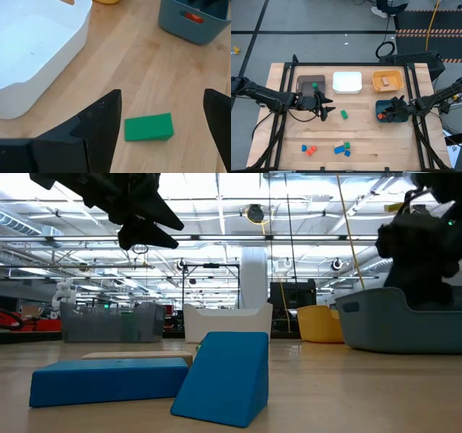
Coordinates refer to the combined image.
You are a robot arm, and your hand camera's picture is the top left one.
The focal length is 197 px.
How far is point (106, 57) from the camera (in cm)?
33.1
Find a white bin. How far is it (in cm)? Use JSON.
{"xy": [8, 46], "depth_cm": 29.8}
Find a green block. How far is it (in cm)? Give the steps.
Pixel: (149, 128)
Opposite edges: (125, 132), (172, 125)
Size in pixels = sqrt((172 - 125)**2 + (132 - 125)**2) = 48 px
Physical size ~ 6.4 cm
Distance = focal length * physical size / size in pixels = 197 * 6.4 / 48 = 26.3 cm
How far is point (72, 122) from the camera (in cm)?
6.8
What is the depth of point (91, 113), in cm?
7.5
